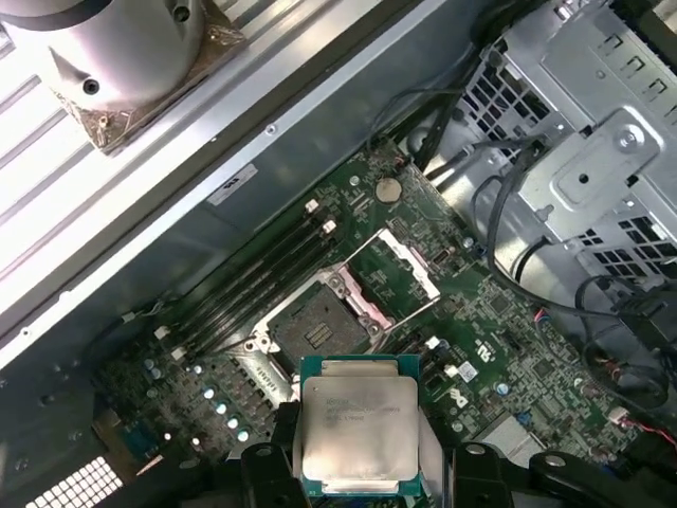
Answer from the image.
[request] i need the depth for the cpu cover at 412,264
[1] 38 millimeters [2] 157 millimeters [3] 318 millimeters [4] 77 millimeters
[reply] [3] 318 millimeters
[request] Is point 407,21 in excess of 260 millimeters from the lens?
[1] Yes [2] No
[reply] [2] No
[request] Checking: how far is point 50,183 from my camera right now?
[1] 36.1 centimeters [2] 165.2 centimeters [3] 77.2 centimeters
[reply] [1] 36.1 centimeters
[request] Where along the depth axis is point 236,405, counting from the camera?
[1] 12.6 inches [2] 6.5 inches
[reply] [1] 12.6 inches
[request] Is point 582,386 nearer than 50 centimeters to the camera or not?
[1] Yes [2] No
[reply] [1] Yes
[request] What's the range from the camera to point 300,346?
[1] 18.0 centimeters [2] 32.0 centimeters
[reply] [2] 32.0 centimeters
